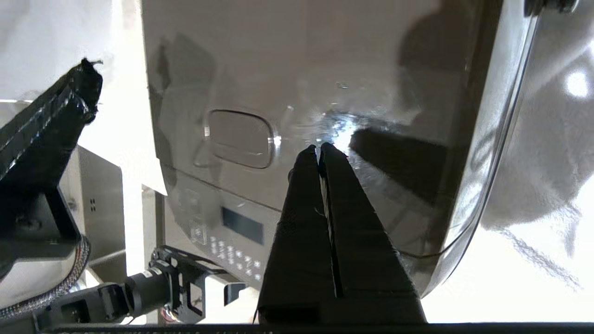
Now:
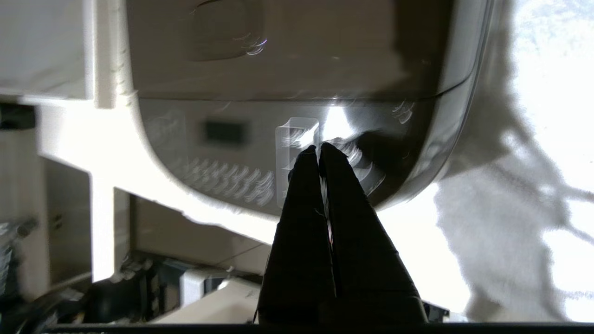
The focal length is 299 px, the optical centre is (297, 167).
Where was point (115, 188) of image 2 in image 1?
[142, 185]
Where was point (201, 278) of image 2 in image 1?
[223, 283]
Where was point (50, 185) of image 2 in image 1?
[84, 171]
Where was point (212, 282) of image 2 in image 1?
[232, 289]
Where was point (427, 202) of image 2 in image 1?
hidden
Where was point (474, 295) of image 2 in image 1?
out of view
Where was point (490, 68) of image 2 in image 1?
[512, 140]
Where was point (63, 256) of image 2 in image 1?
[98, 235]
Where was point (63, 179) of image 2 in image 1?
[96, 165]
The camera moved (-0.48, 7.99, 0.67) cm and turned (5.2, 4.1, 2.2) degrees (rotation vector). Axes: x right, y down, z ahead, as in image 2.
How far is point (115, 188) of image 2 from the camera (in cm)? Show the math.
Match in image 1: (142, 185)
Lens distortion: small
Without the rotation = (142, 185) rotated by (-5.2, -4.1, -2.2) degrees = (113, 220)
Shift in y = 220 − 188 = 32 px
Pixels from centre = 220 − 167 = 53 px
Depth = (focal length × move down − pixels from centre × move ahead) / shift = (299 × 7.99 − 53 × 0.67) / 32 = (2389.01 − 35.51) / 32 = 2353.5 / 32 = 73.5 cm
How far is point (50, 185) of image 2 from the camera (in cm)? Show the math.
Match in image 1: (84, 171)
Lens distortion: small
Without the rotation = (84, 171) rotated by (-5.2, -4.1, -2.2) degrees = (49, 208)
Shift in y = 208 − 185 = 23 px
Pixels from centre = 208 − 167 = 41 px
Depth = (focal length × move down − pixels from centre × move ahead) / shift = (299 × 7.99 − 41 × 0.67) / 23 = (2389.01 − 27.47) / 23 = 2361.54 / 23 = 102.7 cm
